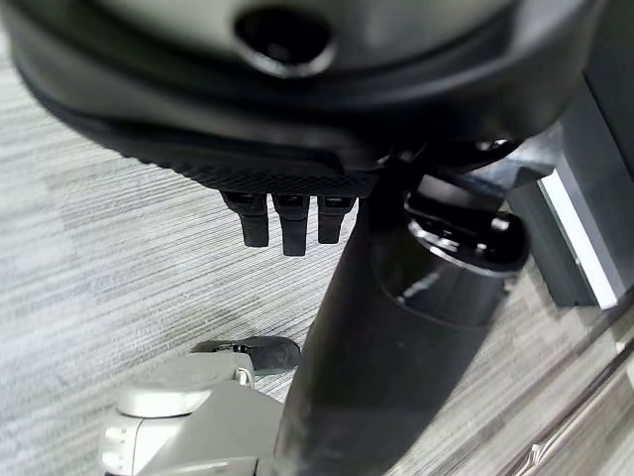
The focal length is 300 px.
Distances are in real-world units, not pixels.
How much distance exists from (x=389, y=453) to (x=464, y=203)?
76 millimetres

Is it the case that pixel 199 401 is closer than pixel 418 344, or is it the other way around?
pixel 418 344

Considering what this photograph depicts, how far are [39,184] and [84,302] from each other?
0.735ft

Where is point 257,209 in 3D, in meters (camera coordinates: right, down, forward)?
(-0.035, -0.019, 0.142)

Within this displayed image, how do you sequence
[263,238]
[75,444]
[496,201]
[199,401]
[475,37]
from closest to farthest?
[475,37] < [496,201] < [263,238] < [199,401] < [75,444]

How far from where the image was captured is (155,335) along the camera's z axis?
1.792 ft

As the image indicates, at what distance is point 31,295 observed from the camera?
50.2 centimetres

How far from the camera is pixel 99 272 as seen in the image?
535 mm

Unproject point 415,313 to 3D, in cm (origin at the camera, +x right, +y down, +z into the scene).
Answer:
(1.9, 1.4, 6.8)

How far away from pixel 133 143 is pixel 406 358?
0.077m

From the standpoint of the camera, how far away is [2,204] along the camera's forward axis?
19.94 inches

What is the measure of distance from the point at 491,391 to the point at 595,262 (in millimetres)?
389

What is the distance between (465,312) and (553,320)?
973mm

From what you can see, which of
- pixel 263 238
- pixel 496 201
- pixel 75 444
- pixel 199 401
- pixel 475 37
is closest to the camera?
pixel 475 37

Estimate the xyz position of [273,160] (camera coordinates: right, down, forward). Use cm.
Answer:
(-1.3, -2.0, 6.6)

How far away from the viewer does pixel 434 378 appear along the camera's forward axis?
73 mm

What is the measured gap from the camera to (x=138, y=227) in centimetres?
56.2

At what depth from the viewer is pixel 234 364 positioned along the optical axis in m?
0.321

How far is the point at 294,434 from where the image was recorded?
105 millimetres

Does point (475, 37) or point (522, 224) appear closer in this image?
point (475, 37)

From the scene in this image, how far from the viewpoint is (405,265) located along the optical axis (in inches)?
2.61

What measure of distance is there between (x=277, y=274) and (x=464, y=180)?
581 millimetres

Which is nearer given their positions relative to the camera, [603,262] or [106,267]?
[106,267]
